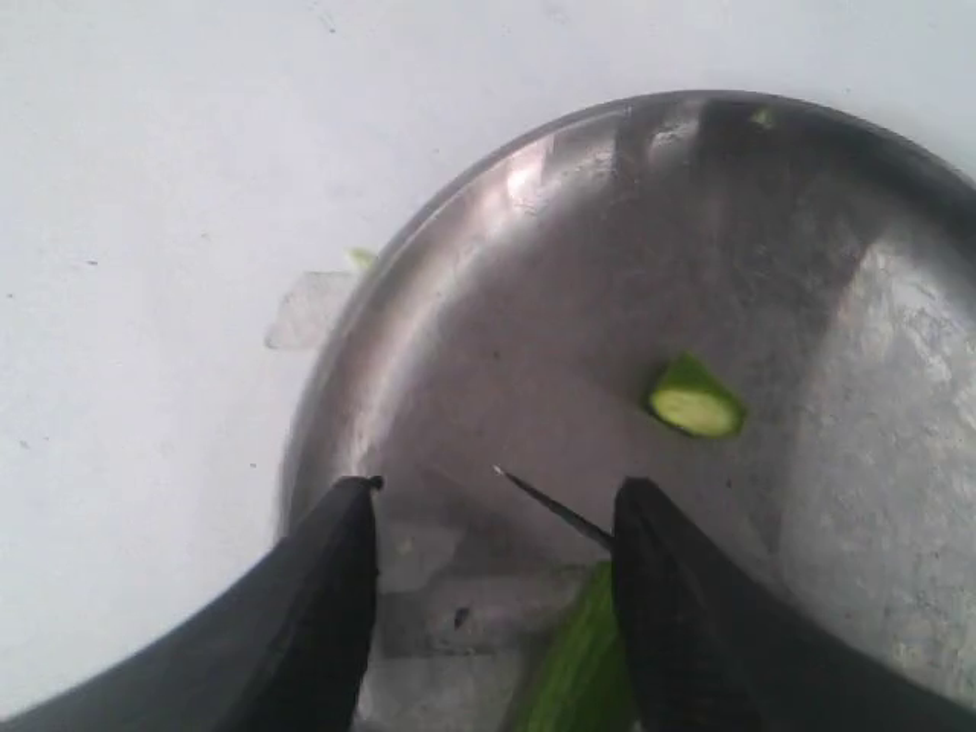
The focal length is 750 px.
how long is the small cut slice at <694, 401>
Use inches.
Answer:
0.9 inches
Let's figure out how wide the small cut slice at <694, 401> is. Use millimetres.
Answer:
16 millimetres
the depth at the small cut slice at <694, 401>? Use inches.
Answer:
7.5 inches
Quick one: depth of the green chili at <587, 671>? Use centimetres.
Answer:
16.7 centimetres
